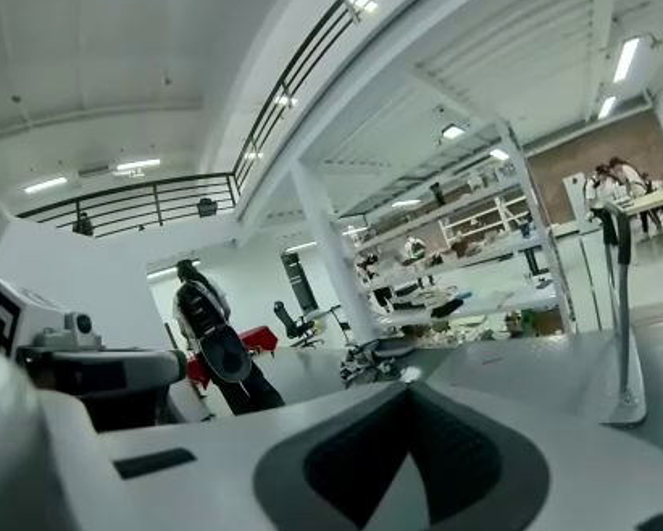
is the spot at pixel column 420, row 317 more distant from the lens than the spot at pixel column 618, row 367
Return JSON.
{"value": true}
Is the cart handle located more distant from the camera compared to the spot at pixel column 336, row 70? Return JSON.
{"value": false}
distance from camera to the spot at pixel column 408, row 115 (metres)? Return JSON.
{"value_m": 2.79}
